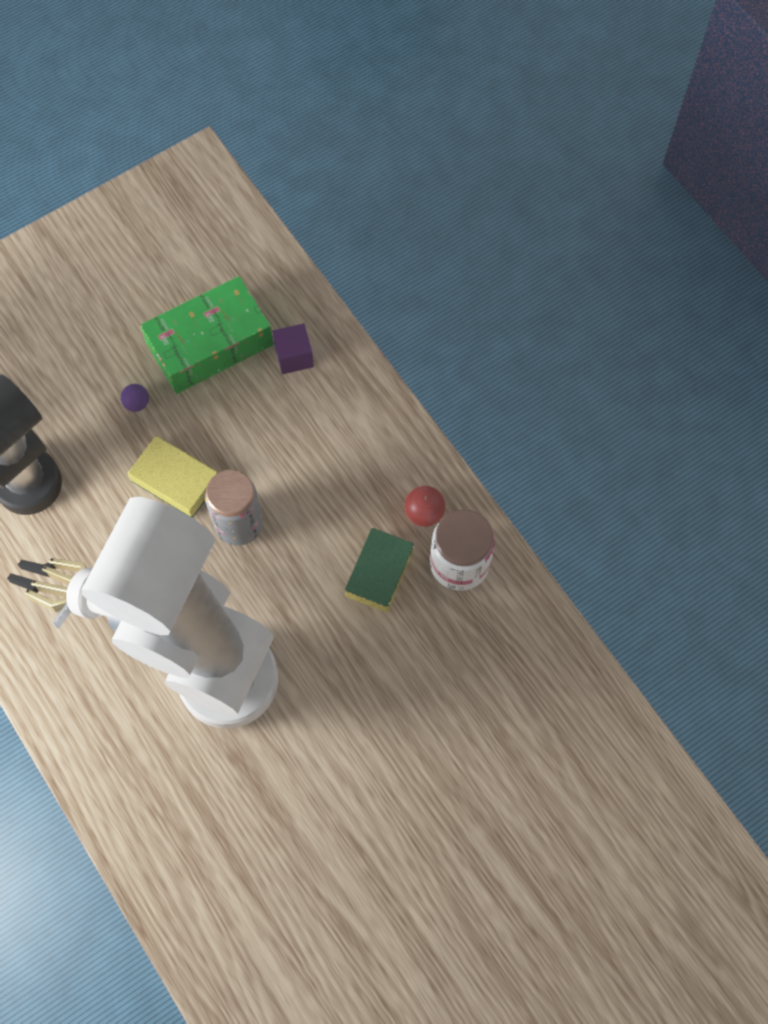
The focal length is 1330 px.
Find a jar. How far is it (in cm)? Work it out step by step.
Position in the image: (462, 550)
Opposite edges: (431, 546), (492, 553)
Span in the image = sqrt((492 - 431)^2 + (553 - 546)^2) = 61 px
Physical span: about 8.5 cm
Depth = focal length * physical span / span in the image = 1330 * 8.5 / 61 = 185.3 cm
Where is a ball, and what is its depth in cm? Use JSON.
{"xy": [134, 397], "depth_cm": 198.9}
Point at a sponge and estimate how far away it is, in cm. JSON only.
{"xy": [172, 476], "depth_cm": 195.6}
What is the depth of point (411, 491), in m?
1.935
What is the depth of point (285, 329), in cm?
201.9
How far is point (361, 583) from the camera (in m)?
1.893
